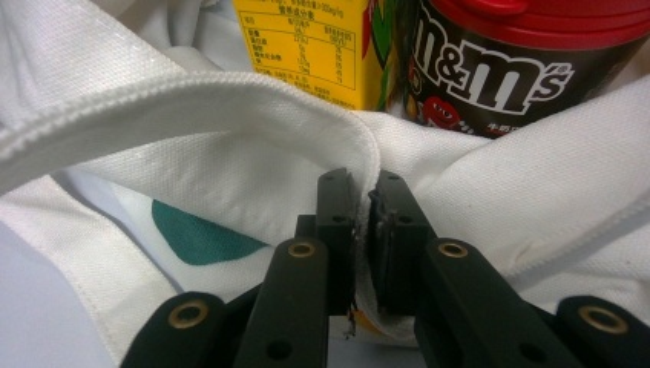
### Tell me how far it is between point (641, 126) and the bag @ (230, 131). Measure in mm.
approximately 103 mm

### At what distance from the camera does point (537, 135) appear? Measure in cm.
approximately 10.2 cm

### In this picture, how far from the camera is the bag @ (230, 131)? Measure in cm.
approximately 9.0 cm

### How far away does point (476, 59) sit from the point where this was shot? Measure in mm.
approximately 94 mm

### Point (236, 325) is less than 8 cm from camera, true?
yes

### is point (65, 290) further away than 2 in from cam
yes

